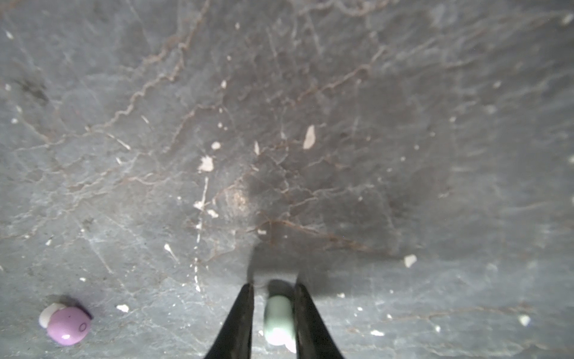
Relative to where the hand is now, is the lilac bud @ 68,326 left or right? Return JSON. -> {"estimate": "left"}
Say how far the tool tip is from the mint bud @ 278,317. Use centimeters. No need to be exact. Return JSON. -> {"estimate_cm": 1}
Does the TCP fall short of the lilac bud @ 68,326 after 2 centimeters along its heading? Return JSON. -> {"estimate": false}
